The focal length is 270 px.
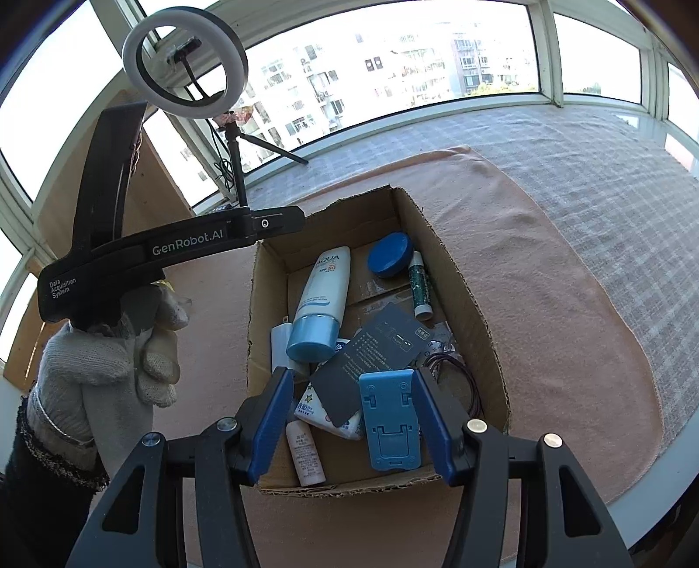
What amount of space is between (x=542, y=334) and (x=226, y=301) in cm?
38.5

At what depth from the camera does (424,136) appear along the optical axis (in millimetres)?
451

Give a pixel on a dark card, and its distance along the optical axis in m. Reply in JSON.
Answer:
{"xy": [371, 362], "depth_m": 0.197}

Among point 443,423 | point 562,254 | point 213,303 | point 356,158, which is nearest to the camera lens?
point 443,423

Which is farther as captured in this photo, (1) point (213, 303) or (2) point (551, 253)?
(1) point (213, 303)

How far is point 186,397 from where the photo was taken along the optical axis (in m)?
0.287

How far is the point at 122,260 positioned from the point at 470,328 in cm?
20.8

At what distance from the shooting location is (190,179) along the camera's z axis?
1.792ft

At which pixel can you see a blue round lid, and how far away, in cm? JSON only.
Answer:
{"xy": [389, 255], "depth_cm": 26.9}

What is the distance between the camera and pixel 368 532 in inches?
6.05

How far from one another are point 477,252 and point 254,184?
529 mm

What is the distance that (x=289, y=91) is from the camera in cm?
44.6

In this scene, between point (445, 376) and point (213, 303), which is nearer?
point (445, 376)

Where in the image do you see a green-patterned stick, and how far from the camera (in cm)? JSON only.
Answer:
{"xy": [420, 285], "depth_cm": 23.7}

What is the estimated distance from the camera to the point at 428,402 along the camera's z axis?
89mm

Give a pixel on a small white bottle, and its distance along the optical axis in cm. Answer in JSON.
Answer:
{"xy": [306, 454], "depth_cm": 18.4}

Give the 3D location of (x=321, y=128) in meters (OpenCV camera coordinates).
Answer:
(-0.067, -0.405, 0.529)

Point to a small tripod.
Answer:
(188, 66)

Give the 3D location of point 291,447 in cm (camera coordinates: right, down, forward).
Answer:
(-4.7, 11.4, 18.9)

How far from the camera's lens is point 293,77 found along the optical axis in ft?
1.383

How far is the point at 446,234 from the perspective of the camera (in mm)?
288

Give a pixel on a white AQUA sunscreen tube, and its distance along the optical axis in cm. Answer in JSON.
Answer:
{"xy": [323, 297], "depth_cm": 23.4}

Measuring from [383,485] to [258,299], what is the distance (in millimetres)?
195
